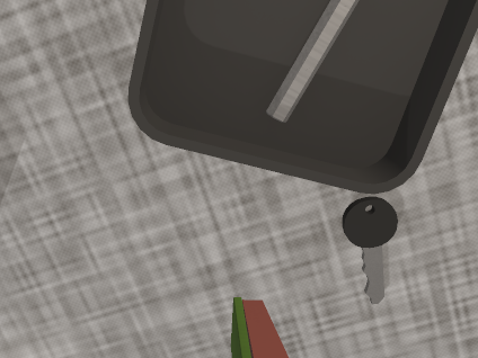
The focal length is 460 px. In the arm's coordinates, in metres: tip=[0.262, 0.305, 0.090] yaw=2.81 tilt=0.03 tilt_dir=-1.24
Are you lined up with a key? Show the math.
Key: at (371, 238)
Spot straight below the gripper: (93, 211)
Offset right in the picture ≈ 0.117 m
Offset up in the picture ≈ -0.007 m
Picture right, in the arm's axes = (cos(yaw), sin(yaw)) = (cos(2.81), sin(2.81)) = (-0.946, 0.326)
Picture up, in the arm's axes = (-sin(yaw), cos(yaw)) = (-0.326, -0.946)
Move = offset right × picture right + offset up × picture up = 0.117 × (-0.946, 0.326) + (-0.007) × (-0.326, -0.946) = (-0.108, 0.045) m
Target = tip + move = (0.262, 0.305) + (-0.108, 0.045) = (0.154, 0.350) m
Distance to move = √((-0.108)² + 0.045²) = 0.117 m
Lined up (within 0.02 m)? 0.117 ≥ 0.02, so no
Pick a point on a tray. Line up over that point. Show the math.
Tray: at (262, 34)
Spot straight below the gripper: (93, 211)
Offset right in the picture ≈ 0.067 m
Offset up in the picture ≈ 0.074 m
Picture right, in the arm's axes = (cos(yaw), sin(yaw)) = (cos(2.81), sin(2.81)) = (-0.946, 0.326)
Picture up, in the arm's axes = (-sin(yaw), cos(yaw)) = (-0.326, -0.946)
Move = offset right × picture right + offset up × picture up = 0.067 × (-0.946, 0.326) + 0.074 × (-0.326, -0.946) = (-0.088, -0.048) m
Target = tip + move = (0.262, 0.305) + (-0.088, -0.048) = (0.174, 0.257) m
Distance to move = √((-0.088)² + (-0.048)²) = 0.100 m
Lined up before moving (within 0.02 m)? 0.100 ≥ 0.02, so no
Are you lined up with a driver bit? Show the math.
Driver bit: at (319, 43)
Spot straight below the gripper: (93, 211)
Offset right in the picture ≈ 0.086 m
Offset up in the picture ≈ 0.071 m
Picture right, in the arm's axes = (cos(yaw), sin(yaw)) = (cos(2.81), sin(2.81)) = (-0.946, 0.326)
Picture up, in the arm's axes = (-sin(yaw), cos(yaw)) = (-0.326, -0.946)
Move = offset right × picture right + offset up × picture up = 0.086 × (-0.946, 0.326) + 0.071 × (-0.326, -0.946) = (-0.105, -0.039) m
Target = tip + move = (0.262, 0.305) + (-0.105, -0.039) = (0.157, 0.266) m
Distance to move = √((-0.105)² + (-0.039)²) = 0.112 m
Lined up (within 0.02 m)? 0.112 ≥ 0.02, so no
